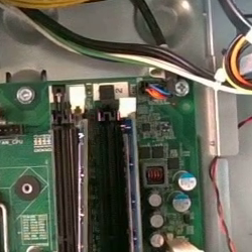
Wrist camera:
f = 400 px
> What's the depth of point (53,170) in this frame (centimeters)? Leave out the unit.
18.4
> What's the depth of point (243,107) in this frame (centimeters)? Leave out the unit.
21.4
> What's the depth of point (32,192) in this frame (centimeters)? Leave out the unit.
18.4
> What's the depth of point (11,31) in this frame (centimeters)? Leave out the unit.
19.5
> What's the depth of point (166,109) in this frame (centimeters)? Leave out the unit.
19.6
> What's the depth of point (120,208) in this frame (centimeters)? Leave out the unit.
17.8
